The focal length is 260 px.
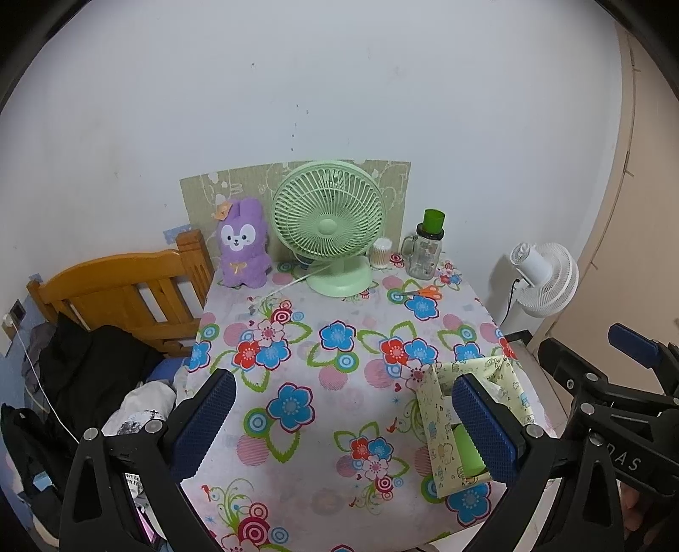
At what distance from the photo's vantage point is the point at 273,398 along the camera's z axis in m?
0.433

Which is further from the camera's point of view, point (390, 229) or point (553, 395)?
point (553, 395)

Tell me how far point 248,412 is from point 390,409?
0.252 meters

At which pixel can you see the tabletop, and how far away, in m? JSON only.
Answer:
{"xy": [339, 339], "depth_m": 0.537}

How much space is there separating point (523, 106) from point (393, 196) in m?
0.538

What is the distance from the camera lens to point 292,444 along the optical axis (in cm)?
37.1

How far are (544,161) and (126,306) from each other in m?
1.551

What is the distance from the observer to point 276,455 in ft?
1.161

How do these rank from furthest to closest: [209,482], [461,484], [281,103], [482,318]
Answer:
[482,318] → [281,103] → [209,482] → [461,484]

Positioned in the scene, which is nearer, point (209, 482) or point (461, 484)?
point (461, 484)

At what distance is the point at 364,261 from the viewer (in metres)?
0.704

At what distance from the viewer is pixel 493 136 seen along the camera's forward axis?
0.560 m

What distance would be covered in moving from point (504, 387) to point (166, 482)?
46.9 centimetres

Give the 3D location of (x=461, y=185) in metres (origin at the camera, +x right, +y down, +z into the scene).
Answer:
(0.353, -0.330, 0.666)

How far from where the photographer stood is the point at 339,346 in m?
0.524

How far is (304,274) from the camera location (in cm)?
69.9

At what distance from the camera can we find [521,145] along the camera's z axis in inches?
22.78

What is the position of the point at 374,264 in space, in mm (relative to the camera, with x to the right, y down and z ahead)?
(91, -89, 725)
